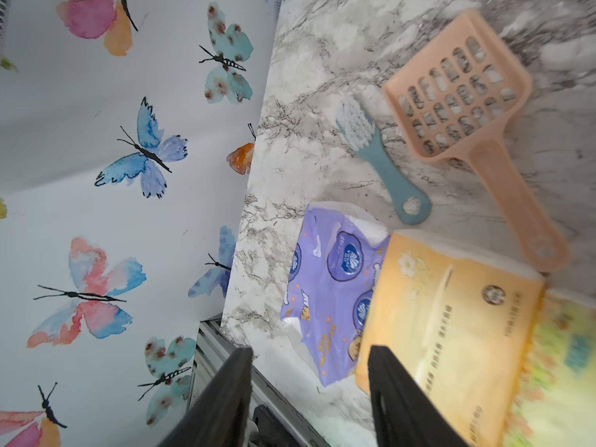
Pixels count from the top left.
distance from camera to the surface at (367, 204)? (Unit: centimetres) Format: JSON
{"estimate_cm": 27.1}
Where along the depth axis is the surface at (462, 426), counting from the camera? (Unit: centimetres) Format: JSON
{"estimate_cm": 15.5}
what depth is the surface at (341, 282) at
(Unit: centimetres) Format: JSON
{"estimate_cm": 23.0}
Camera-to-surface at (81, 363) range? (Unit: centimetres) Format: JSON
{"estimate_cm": 37.7}
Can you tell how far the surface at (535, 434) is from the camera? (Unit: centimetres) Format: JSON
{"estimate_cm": 12.9}
